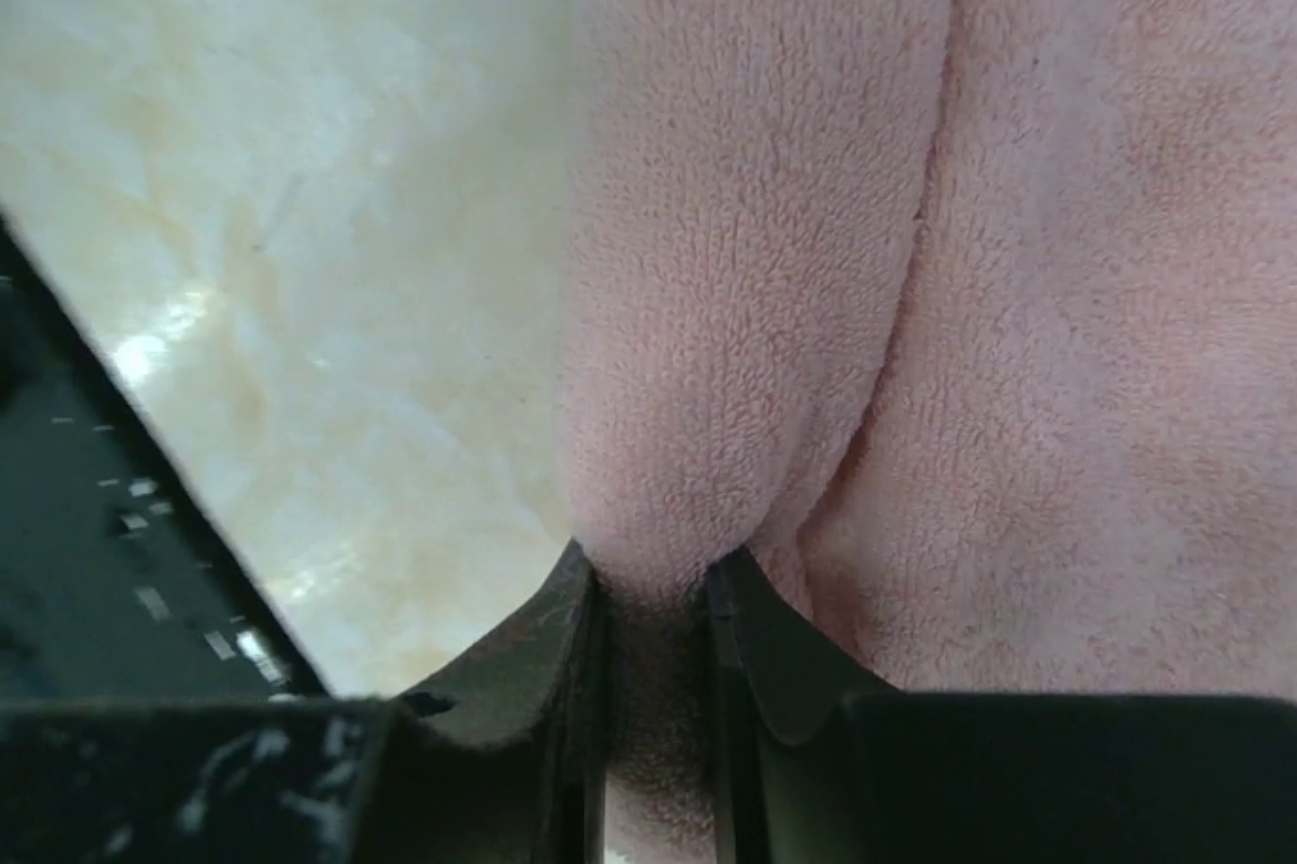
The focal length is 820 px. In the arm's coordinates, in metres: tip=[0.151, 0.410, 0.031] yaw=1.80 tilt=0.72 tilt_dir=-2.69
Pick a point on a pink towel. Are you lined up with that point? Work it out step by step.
Pink towel: at (1029, 343)
Spot straight below the gripper: (671, 545)
Error right in the picture ~ 0.060 m
Error up in the picture ~ 0.037 m
Picture right, in the arm's axes = (cos(yaw), sin(yaw)) = (cos(1.80), sin(1.80)) = (-0.227, 0.974)
Picture up, in the arm's axes = (-sin(yaw), cos(yaw)) = (-0.974, -0.227)
Move = error right * picture right + error up * picture up = 0.060 * (-0.227, 0.974) + 0.037 * (-0.974, -0.227) = (-0.050, 0.050) m
New position = tip + move = (0.151, 0.410) + (-0.050, 0.050) = (0.101, 0.460) m
Distance to move = sqrt((-0.050)**2 + 0.050**2) = 0.071 m
Lined up (within 0.02 m)? 0.071 >= 0.02, so no
